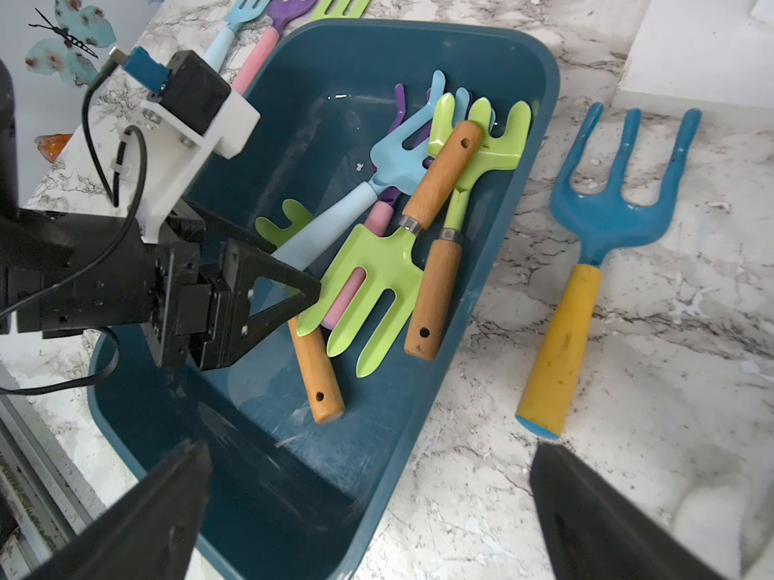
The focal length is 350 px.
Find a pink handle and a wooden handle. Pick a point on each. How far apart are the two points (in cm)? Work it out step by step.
Pink handle: pixel (380, 215), depth ≈ 26.1 cm
Wooden handle: pixel (457, 152), depth ≈ 25.0 cm
Difference in the image plane ≈ 6.7 cm
Depth difference = 26.1 − 25.0 = 1.1 cm
Distance = √(difference in the image plane² + depth difference²) = √(6.7² + 1.1²) = 6.8 cm
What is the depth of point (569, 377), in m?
0.205
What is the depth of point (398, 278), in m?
0.248
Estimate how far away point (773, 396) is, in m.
0.188
